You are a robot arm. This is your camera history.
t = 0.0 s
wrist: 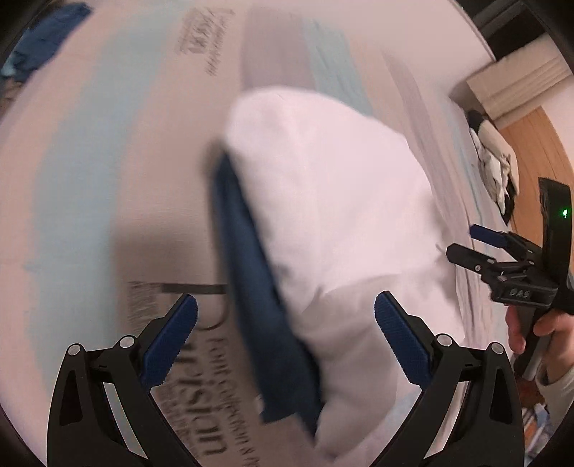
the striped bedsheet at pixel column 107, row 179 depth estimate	17.8 cm
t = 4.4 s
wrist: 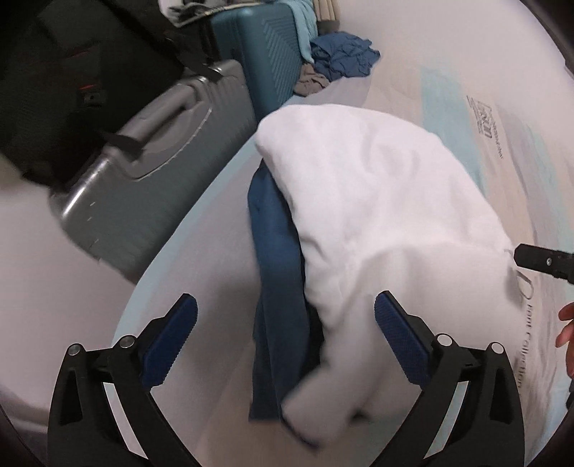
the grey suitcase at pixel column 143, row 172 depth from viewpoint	26.2 cm
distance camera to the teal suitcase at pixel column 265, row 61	39.9 cm
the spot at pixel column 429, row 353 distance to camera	5.8 cm
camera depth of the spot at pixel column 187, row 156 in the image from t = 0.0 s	21.6 cm
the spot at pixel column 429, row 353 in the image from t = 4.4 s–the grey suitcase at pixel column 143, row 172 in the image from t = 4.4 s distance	34.6 cm
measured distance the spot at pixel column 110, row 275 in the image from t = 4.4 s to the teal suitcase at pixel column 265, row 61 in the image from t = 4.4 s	65.6 cm
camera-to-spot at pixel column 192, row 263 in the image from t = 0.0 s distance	18.6 cm
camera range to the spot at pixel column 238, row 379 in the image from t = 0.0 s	16.7 cm
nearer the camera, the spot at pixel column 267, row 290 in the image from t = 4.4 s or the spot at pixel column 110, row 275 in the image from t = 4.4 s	The spot at pixel column 267, row 290 in the image from t = 4.4 s
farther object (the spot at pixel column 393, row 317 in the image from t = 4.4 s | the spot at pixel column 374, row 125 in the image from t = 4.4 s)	The spot at pixel column 374, row 125 in the image from t = 4.4 s
